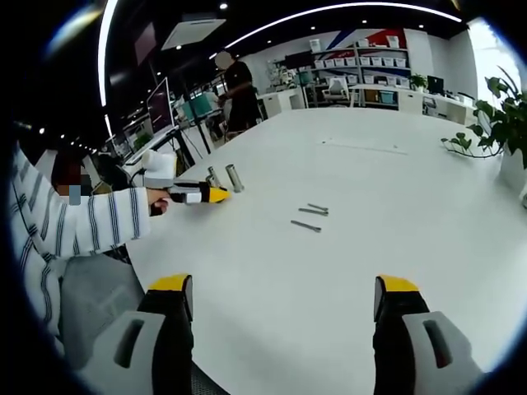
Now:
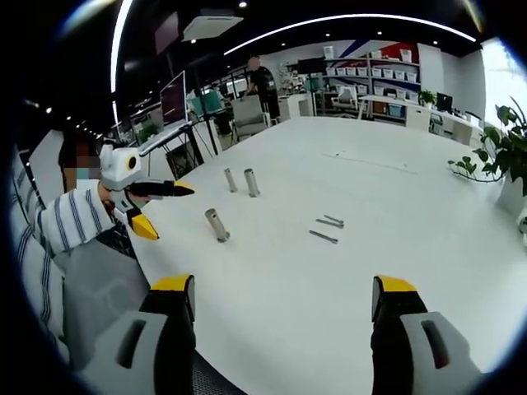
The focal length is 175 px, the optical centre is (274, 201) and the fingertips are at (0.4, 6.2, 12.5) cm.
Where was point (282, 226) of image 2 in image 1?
[264, 219]
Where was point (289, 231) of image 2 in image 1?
[273, 224]
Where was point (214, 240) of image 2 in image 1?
[201, 238]
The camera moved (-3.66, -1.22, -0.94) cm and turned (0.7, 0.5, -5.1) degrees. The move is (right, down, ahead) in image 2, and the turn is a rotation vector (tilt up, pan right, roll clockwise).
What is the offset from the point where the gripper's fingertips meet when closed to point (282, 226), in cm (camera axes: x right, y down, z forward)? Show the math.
In image 1: (264, 219)
Lens distortion: small
With the camera's turn undone = (264, 219) rotated by (-0.7, -0.5, 5.1) degrees = (261, 220)
Parallax in x = 261 − 282 = -21 px
Pixels from centre = 261 − 274 = -13 px
Depth = (focal length × move right − pixels from centre × move ahead) ÷ parallax = (175 × (-3.66) − (-13) × (-0.94)) ÷ (-21) = (-640.5 − 12.22) ÷ (-21) = -652.72 ÷ (-21) = 31.1 cm
Right of the camera ≈ 1.3 cm
Down from the camera ≈ 4.6 cm
From the fingertips = (right, down, depth) − fingertips = (1.3, 4.6, 31.1) − (0.4, 6.2, 12.5) = (0.9, -1.6, 18.6) cm
Would closing now pinch that exact spot? no
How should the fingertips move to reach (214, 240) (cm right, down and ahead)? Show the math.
In image 1: (201, 238)
Lens distortion: too large to triangulate
Depth by eye ≈ 31.4 cm
Right of the camera ≈ -11.5 cm
Down from the camera ≈ 7.5 cm
From the fingertips = (right, down, depth) − fingertips = (-11.5, 7.5, 31.4) − (0.4, 6.2, 12.5) = (-11.9, 1.3, 18.9) cm
Would closing now pinch that exact spot? no
